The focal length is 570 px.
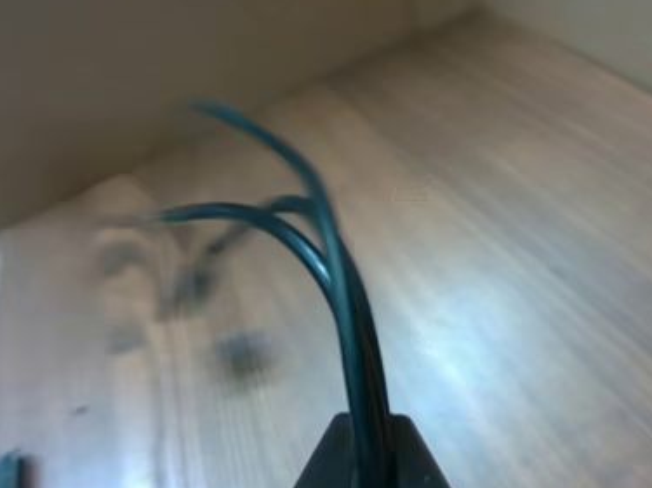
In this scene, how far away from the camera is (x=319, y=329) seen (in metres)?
0.528

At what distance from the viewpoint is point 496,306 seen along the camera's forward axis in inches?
19.01

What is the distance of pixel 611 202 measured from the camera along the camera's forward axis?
52.1 centimetres

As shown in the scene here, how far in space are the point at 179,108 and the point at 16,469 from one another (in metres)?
0.496

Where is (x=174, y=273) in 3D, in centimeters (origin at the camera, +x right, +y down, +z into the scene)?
(-16.6, 3.3, 64.5)

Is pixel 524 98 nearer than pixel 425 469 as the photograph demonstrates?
No

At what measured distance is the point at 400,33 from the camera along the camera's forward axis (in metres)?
0.854

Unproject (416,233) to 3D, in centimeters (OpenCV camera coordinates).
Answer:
(9.4, -1.1, 57.2)

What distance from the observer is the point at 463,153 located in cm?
63.6

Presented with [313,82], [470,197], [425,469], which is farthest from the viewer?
[313,82]

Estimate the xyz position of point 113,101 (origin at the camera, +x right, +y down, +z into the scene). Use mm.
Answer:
(-282, -192, 780)

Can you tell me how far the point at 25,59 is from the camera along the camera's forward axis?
2.358ft

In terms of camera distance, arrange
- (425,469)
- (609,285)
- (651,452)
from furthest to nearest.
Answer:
(609,285), (651,452), (425,469)

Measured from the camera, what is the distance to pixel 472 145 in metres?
0.640

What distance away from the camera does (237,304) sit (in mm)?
582

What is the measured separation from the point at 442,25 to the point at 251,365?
2.016ft

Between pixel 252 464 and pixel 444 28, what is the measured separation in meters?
0.683

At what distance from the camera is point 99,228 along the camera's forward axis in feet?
2.474

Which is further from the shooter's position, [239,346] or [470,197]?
[470,197]

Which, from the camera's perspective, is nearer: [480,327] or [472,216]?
[480,327]

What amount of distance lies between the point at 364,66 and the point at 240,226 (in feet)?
1.110

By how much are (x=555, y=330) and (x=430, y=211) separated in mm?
191

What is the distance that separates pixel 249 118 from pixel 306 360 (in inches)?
17.54
